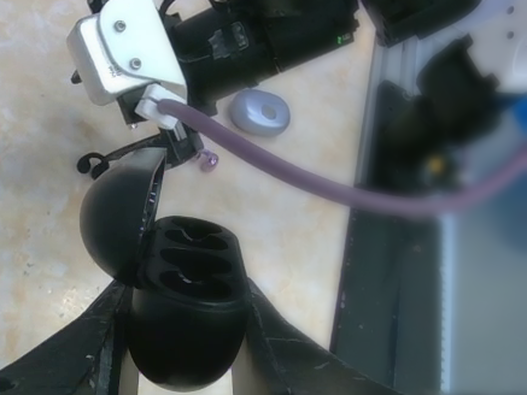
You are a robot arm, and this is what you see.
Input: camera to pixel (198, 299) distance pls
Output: Around 9.9 centimetres.
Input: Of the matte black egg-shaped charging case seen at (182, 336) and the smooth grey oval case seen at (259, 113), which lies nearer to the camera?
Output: The matte black egg-shaped charging case.
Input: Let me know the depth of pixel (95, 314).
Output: Around 10.3 centimetres.
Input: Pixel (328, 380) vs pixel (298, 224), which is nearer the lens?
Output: Pixel (328, 380).
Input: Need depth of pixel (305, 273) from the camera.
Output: Around 49.8 centimetres.
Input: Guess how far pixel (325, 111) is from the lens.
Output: Around 62.4 centimetres.
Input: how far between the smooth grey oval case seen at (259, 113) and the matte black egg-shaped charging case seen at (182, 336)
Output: Around 44.7 centimetres.
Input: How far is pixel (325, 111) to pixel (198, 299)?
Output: Around 54.5 centimetres.
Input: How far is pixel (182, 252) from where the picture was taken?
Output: Around 11.5 centimetres.
